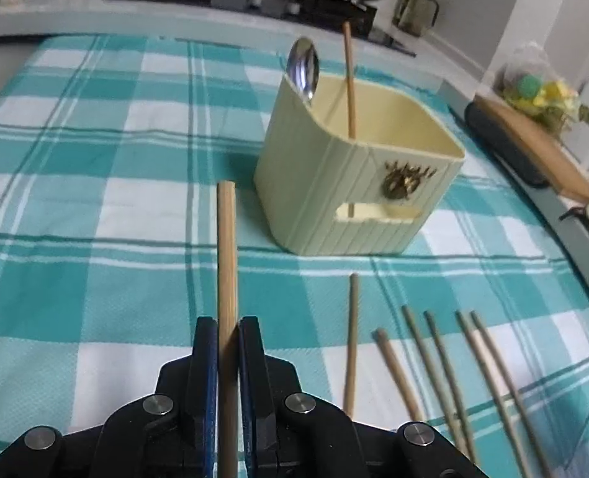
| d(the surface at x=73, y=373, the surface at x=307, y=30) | 77.5cm |
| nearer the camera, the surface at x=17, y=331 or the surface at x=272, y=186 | The surface at x=17, y=331 |
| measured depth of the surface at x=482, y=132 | 71.6cm |
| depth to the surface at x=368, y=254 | 37.7cm |
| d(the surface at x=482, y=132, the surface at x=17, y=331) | 82.8cm |
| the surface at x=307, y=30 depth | 73.7cm |
